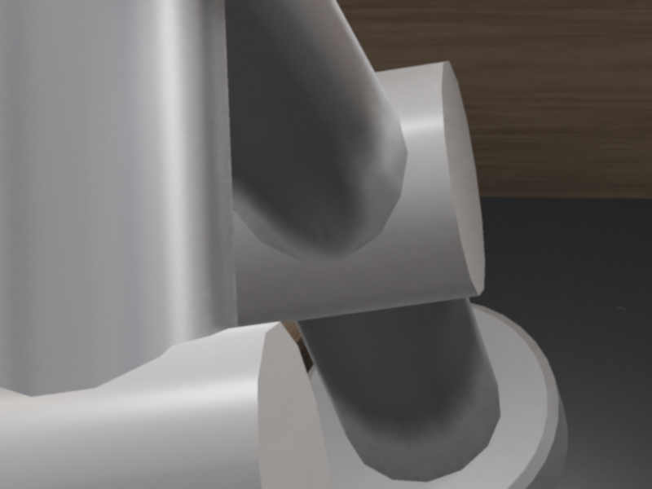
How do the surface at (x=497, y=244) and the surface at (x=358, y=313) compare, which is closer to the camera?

the surface at (x=358, y=313)

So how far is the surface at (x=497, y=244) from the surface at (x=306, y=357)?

approximately 103 mm

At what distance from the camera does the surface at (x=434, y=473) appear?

approximately 1057 mm

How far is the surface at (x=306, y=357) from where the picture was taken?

approximately 1124 mm

